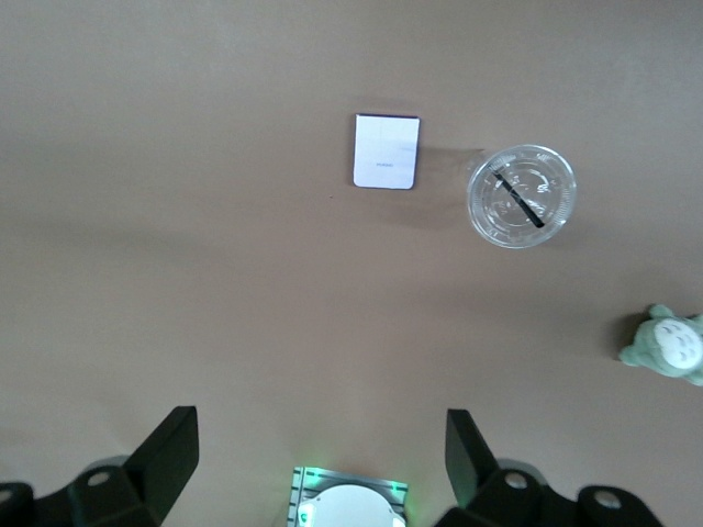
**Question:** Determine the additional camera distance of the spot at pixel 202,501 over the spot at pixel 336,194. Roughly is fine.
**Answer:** Estimated 22 cm.

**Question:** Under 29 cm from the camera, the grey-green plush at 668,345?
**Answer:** no

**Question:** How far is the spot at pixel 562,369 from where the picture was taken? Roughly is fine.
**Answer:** About 62 cm from the camera.

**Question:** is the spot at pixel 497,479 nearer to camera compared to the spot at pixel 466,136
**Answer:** yes

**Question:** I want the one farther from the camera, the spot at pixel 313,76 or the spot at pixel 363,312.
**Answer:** The spot at pixel 363,312.

